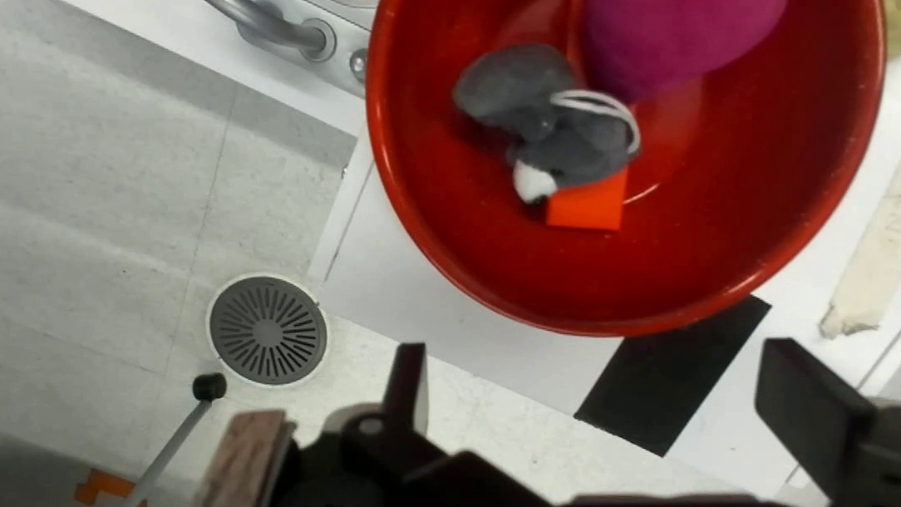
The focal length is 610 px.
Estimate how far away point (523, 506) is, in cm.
8.5
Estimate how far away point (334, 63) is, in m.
0.601
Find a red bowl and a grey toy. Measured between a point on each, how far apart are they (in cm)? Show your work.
Red bowl: at (757, 131), depth ≈ 22.3 cm
Grey toy: at (517, 92), depth ≈ 20.3 cm
Offset across the image ≈ 8.9 cm
Depth offset = 22.3 - 20.3 = 2.0 cm
Straight-line distance = √(offset across the image² + depth offset²) = √(8.9² + 2.0²) = 9.1 cm
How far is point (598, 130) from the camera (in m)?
0.195
